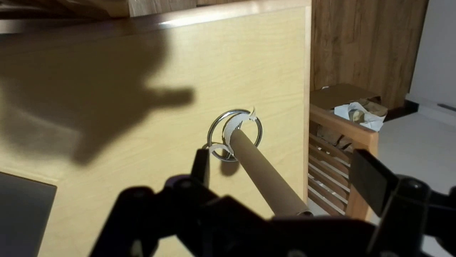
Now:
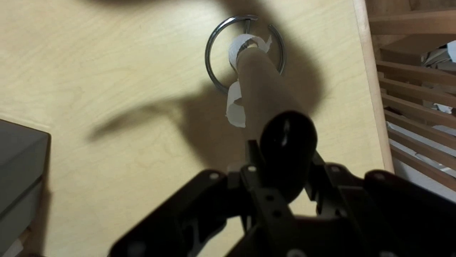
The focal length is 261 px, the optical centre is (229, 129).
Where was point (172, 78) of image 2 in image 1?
[179, 147]
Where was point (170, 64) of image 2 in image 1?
[180, 137]
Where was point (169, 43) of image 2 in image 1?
[184, 123]
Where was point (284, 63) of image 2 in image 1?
[258, 143]
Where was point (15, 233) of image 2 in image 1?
out of view
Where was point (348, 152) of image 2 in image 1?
hidden
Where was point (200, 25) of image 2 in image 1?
[209, 113]
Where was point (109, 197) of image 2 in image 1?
hidden
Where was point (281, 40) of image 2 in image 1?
[259, 129]
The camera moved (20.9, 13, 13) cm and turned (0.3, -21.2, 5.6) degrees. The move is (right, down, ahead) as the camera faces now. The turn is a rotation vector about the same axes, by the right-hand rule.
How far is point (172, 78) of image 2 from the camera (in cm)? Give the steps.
Same point in image 1: (179, 147)
Lens distortion: small
Without the rotation = (179, 147) rotated by (-0.3, 21.2, -5.6) degrees = (279, 148)
Disparity in x = 279 - 172 = 107 px
Pixels from centre = 279 - 229 = 50 px
Depth = (focal length * move right - pixels from centre * move ahead) / disparity = (261 * 20.9 - 50 * 13) / 107 = (5454.9 - 650) / 107 = 4804.9 / 107 = 44.9 cm
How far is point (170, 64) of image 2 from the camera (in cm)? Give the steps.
Same point in image 1: (180, 137)
Lens distortion: small
Without the rotation = (180, 137) rotated by (-0.3, 21.2, -5.6) degrees = (279, 138)
Disparity in x = 279 - 170 = 109 px
Pixels from centre = 279 - 229 = 50 px
Depth = (focal length * move right - pixels from centre * move ahead) / disparity = (261 * 20.9 - 50 * 13) / 109 = (5454.9 - 650) / 109 = 4804.9 / 109 = 44.1 cm
